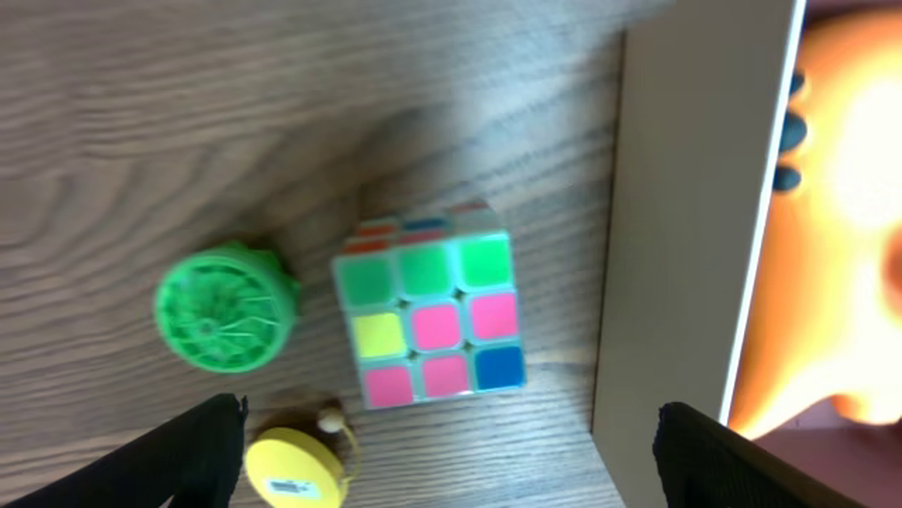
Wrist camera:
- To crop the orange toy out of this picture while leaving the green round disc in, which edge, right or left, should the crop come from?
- right
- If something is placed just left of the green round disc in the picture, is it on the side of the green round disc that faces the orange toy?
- no
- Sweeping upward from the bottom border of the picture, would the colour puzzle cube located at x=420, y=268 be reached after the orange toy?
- yes
